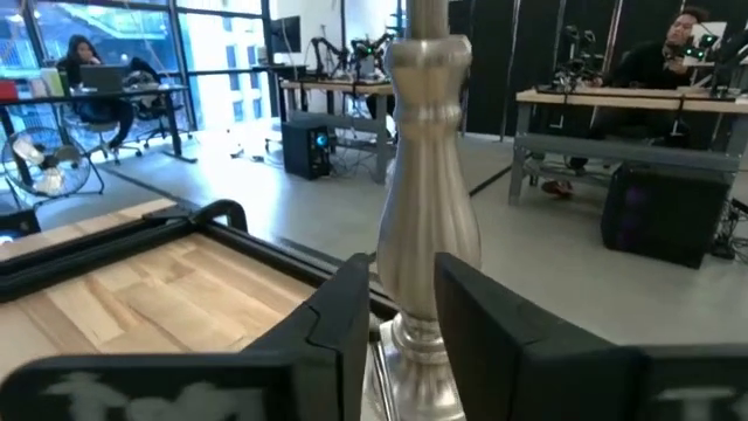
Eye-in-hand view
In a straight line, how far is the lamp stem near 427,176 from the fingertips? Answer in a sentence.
Measured at the fingertips, my distance to the lamp stem near 427,176 is 88 millimetres.

